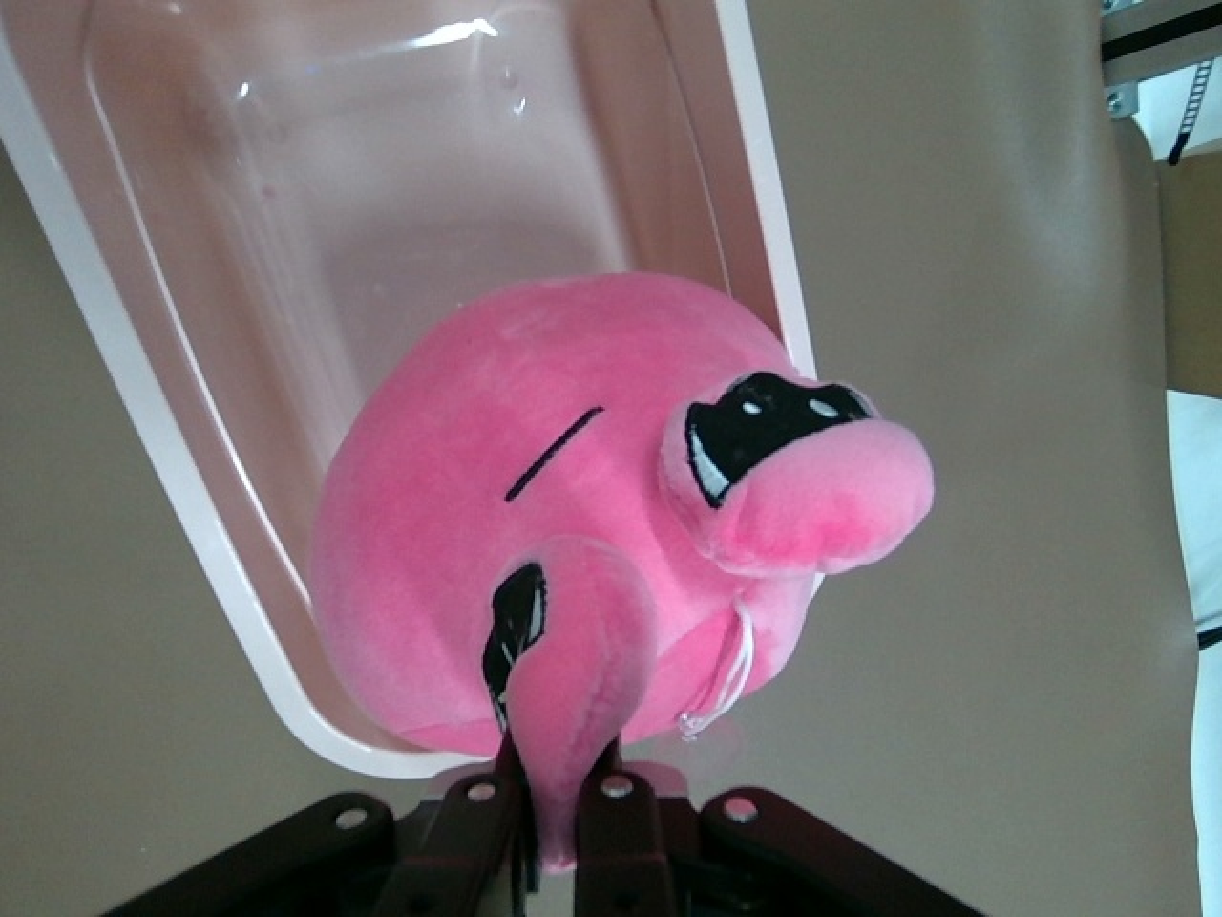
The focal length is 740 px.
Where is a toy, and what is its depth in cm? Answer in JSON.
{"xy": [592, 501], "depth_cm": 18.7}
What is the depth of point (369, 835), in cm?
10.6
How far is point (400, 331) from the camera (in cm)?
37.9
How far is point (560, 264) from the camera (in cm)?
39.1
